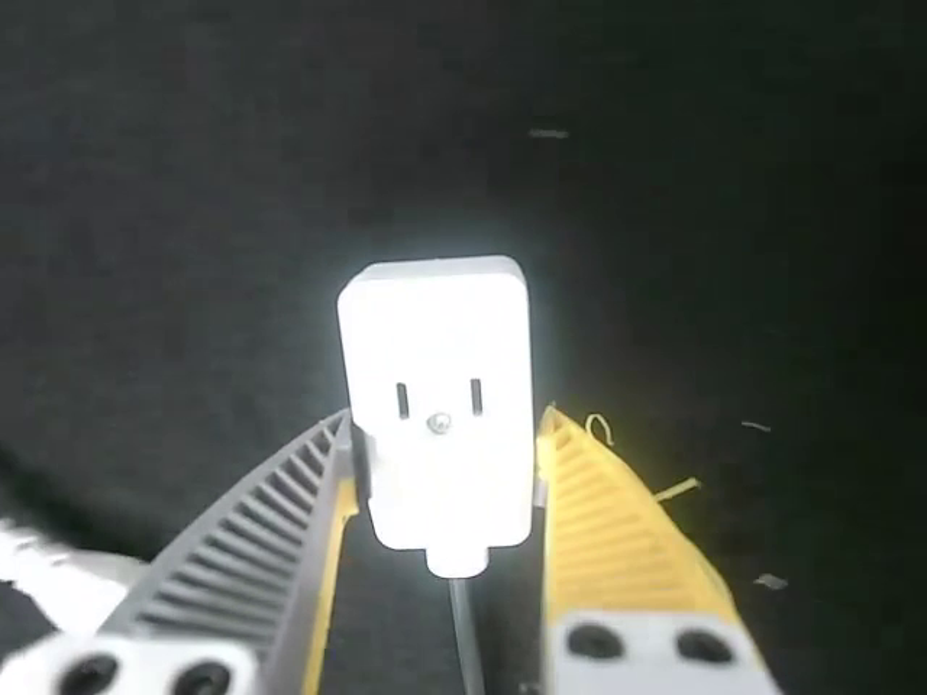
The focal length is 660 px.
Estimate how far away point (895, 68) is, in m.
0.106
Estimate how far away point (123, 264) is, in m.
0.121
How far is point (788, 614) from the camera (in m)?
0.142
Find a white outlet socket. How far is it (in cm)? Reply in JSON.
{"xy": [433, 362], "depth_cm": 11.3}
